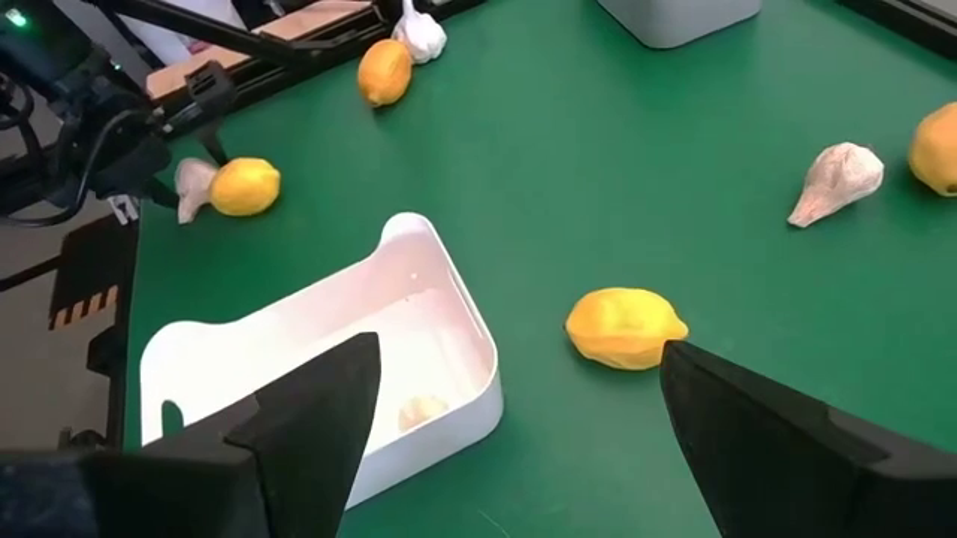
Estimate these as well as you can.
If the camera wanted to lean toward the garlic bulb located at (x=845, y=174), which way would it lean, right or left?
Answer:
right
Which half of the photo would a careless crop have to discard to lose the yellow lemon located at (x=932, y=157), right or left?
Answer:
right
To look directly at the garlic bulb, should a person facing the camera head-on turn left or right?
Answer:
left
